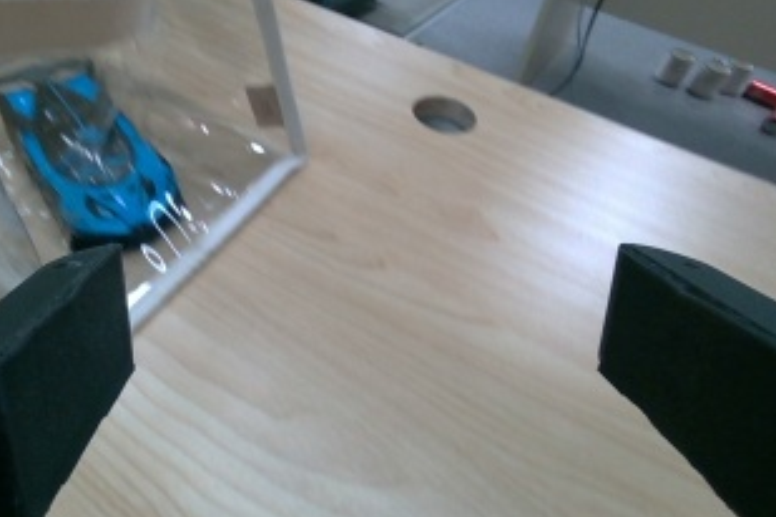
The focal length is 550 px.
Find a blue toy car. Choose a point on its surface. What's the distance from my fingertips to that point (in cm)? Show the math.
Where the fingertips would meet: pixel (363, 267), depth ≈ 11.2 cm
Blue toy car: pixel (104, 179), depth ≈ 32.2 cm
Ahead = object depth - fingertip depth = 32.2 - 11.2 = 21.0 cm
Right of the fingertips ≈ -13.7 cm
Down from the fingertips ≈ -4.0 cm
Total distance = √(ahead² + right² + down²) = √(21.0² + (-13.7)² + (-4.0)²) = 25.4 cm
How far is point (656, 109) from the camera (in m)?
1.65
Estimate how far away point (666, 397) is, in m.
0.08
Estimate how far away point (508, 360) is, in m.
0.28
